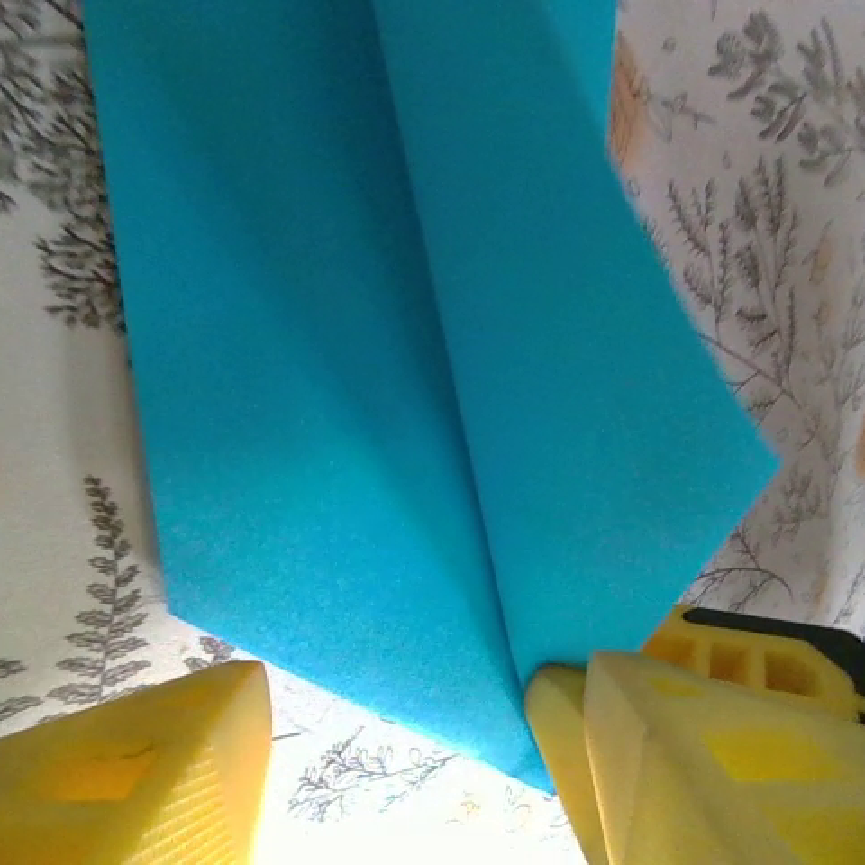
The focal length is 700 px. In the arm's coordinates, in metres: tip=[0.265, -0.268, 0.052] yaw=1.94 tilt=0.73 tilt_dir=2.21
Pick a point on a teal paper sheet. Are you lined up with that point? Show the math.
Teal paper sheet: at (327, 518)
Spot straight below the gripper: (298, 599)
Offset right in the image ≈ 0.006 m
Offset up in the image ≈ 0.013 m
Image right, in the arm's axes = (cos(yaw), sin(yaw)) = (cos(1.94), sin(1.94)) = (-0.361, 0.933)
Image up, in the arm's axes = (-sin(yaw), cos(yaw)) = (-0.933, -0.361)
Move = offset right × image right + offset up × image up = 0.006 × (-0.361, 0.933) + 0.013 × (-0.933, -0.361) = (-0.014, 0.001) m
New position = tip + move = (0.265, -0.268) + (-0.014, 0.001) = (0.251, -0.267) m
Distance to move = √((-0.014)² + 0.001²) = 0.014 m
Lined up (within 0.02 m)? 0.014 < 0.02, so yes
